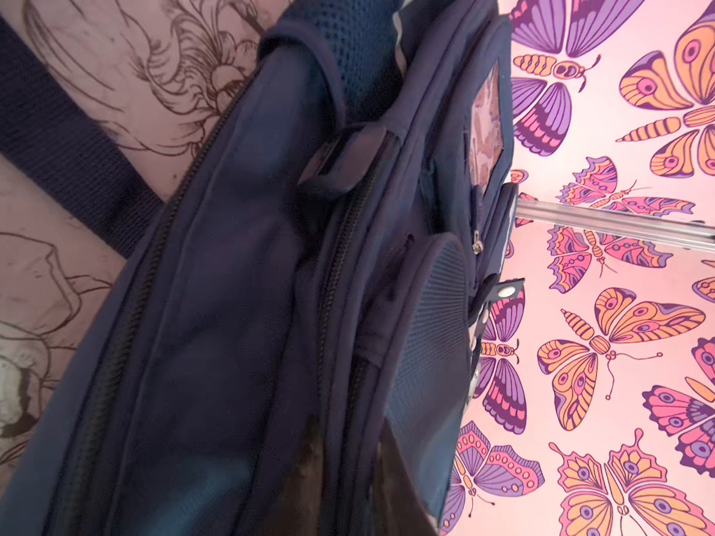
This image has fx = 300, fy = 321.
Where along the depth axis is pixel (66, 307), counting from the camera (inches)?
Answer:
4.0in.
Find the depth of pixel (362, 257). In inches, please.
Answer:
Pixel (362, 257) sits about 3.6in away.
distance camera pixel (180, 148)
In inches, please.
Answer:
The camera is 4.6in from pixel (180, 148).
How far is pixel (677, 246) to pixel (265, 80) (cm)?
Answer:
Straight line: 89.2cm.
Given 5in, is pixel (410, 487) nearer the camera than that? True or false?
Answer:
True.
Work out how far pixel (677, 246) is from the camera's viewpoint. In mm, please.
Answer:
It's 653mm away.
